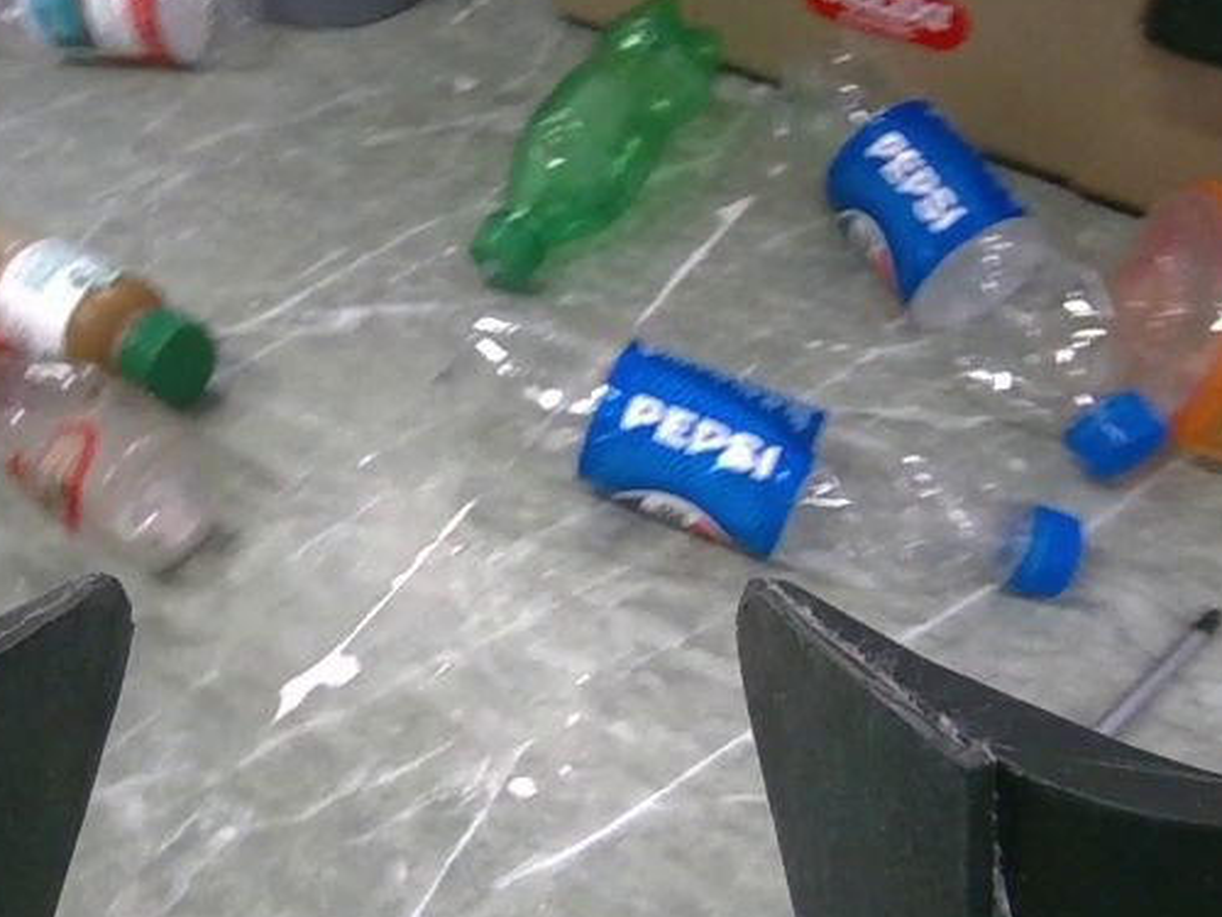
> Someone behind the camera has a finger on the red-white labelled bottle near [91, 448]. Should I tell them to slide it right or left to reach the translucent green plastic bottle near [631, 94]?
Right
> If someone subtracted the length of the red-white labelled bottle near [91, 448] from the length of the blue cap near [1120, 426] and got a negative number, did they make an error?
No
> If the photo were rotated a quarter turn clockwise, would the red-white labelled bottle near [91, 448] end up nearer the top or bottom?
Top
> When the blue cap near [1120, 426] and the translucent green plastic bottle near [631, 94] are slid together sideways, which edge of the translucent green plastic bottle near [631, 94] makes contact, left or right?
Right
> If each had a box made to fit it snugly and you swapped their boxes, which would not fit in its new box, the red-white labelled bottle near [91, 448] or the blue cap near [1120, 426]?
The red-white labelled bottle
